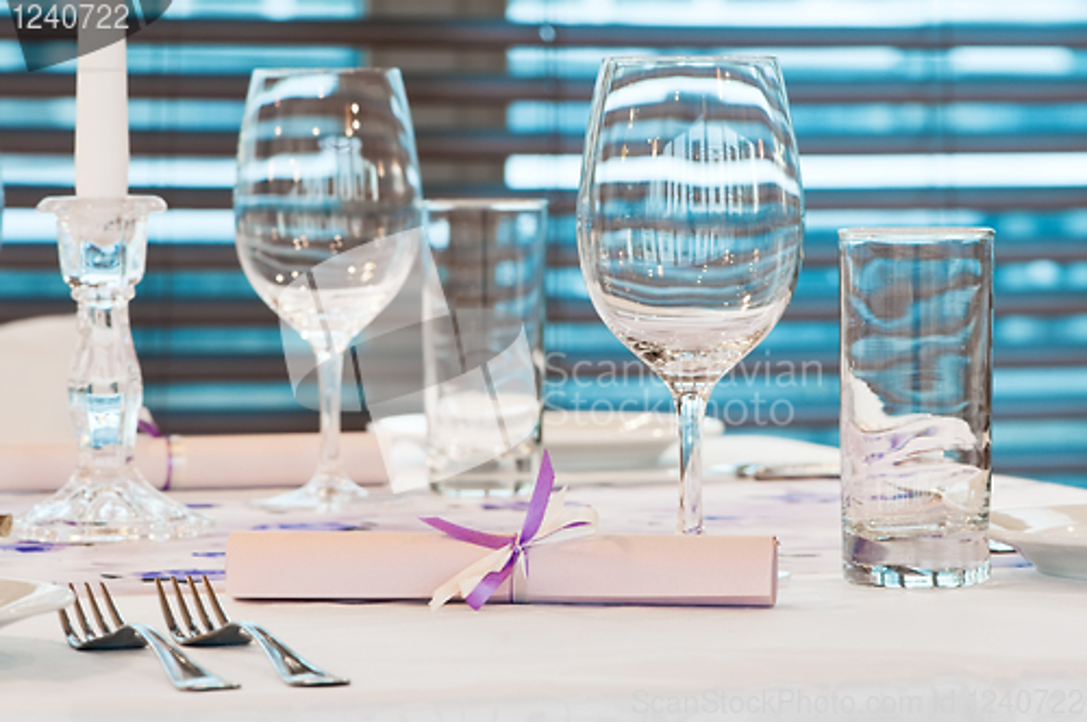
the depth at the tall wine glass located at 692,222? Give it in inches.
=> Looks like 33.9 inches.
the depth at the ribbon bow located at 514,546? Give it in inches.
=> Looks like 33.7 inches.
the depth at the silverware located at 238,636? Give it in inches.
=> Looks like 30.7 inches.
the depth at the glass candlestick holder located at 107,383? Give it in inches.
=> Looks like 41.2 inches.
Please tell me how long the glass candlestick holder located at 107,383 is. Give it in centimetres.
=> That's around 16.7 centimetres.
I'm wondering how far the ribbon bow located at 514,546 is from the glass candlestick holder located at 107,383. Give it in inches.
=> 11.2 inches or so.
